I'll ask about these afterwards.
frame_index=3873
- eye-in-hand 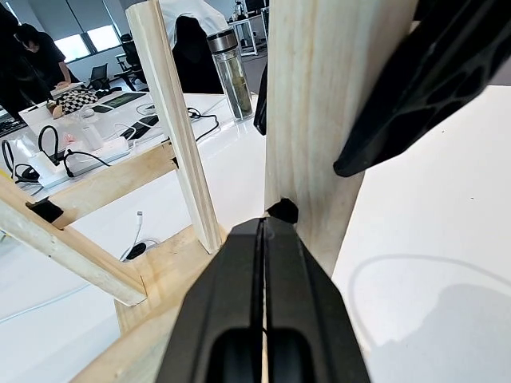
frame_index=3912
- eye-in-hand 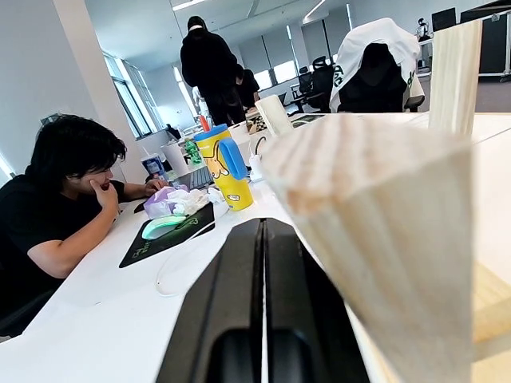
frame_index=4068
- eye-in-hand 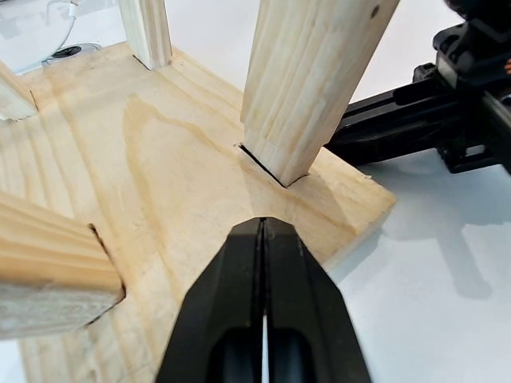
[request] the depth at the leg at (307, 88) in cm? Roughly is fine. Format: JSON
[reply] {"estimate_cm": 9}
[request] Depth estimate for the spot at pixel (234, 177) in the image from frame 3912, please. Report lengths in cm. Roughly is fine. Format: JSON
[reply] {"estimate_cm": 58}
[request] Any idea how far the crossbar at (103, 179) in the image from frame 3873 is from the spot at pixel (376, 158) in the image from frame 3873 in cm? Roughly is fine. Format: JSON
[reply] {"estimate_cm": 21}
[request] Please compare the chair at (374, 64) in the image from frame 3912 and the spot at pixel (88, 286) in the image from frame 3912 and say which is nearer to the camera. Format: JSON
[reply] {"estimate": "spot at pixel (88, 286) in the image from frame 3912"}
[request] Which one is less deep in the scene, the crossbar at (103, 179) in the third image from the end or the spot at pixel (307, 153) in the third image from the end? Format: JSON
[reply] {"estimate": "spot at pixel (307, 153) in the third image from the end"}
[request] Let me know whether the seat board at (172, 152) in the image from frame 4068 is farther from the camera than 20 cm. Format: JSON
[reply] {"estimate": false}
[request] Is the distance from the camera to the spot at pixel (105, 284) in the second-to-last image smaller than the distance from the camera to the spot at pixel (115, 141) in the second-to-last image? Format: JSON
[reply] {"estimate": true}
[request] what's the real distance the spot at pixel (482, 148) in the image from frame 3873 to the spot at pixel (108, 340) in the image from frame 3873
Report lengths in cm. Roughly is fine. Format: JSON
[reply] {"estimate_cm": 47}
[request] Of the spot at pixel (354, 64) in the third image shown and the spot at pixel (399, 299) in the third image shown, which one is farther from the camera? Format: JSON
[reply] {"estimate": "spot at pixel (399, 299) in the third image shown"}
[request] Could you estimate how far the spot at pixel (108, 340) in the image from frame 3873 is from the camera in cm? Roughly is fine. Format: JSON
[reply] {"estimate_cm": 23}
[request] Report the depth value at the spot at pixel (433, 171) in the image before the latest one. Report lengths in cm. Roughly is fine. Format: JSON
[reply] {"estimate_cm": 7}
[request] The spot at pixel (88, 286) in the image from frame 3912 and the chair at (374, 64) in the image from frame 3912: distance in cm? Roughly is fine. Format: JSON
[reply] {"estimate_cm": 181}
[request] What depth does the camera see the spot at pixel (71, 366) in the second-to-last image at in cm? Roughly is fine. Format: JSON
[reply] {"estimate_cm": 34}
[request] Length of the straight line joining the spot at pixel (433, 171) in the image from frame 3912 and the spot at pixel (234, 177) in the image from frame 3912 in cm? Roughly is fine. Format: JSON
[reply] {"estimate_cm": 52}
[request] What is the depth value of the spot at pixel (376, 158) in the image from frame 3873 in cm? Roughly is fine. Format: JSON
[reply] {"estimate_cm": 9}
